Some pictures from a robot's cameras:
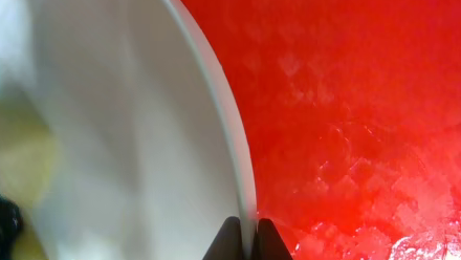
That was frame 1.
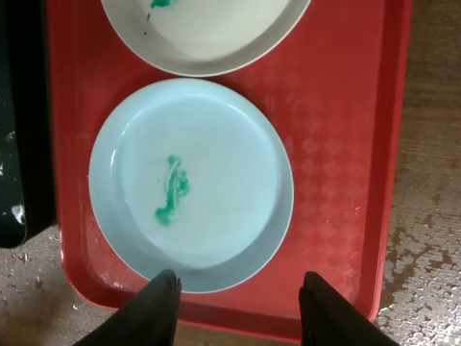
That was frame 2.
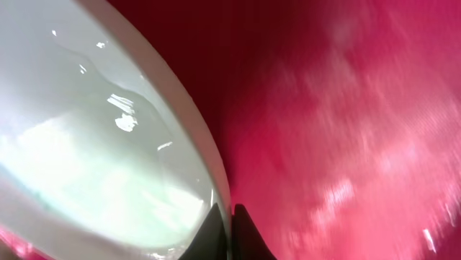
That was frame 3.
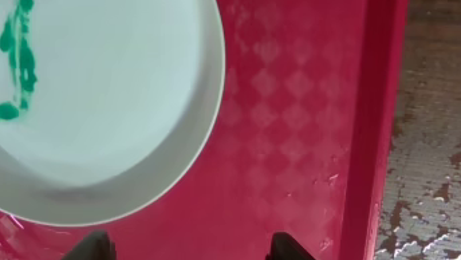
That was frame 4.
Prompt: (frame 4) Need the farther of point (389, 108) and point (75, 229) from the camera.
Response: point (75, 229)

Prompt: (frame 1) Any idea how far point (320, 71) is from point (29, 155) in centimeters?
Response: roughly 14.7 cm

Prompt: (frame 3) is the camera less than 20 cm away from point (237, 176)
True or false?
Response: true

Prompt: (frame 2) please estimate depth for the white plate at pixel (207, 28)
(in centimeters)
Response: roughly 26.7 cm

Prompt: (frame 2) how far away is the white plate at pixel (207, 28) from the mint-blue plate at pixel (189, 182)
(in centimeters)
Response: roughly 13.6 cm

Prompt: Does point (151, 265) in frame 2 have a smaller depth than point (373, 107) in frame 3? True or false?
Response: false

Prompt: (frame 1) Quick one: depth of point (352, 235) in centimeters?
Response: roughly 18.3 cm

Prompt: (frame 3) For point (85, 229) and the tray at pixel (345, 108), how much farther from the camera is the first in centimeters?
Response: roughly 7.7 cm

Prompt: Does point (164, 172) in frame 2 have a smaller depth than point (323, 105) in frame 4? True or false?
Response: false

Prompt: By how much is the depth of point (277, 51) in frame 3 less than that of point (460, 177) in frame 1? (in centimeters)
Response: 11.0 cm

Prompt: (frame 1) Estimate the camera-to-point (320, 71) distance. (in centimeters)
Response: roughly 17.4 cm

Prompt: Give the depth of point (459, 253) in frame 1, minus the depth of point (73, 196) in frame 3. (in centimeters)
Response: 4.5 cm

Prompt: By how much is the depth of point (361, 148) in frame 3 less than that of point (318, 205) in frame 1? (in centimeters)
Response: 10.3 cm

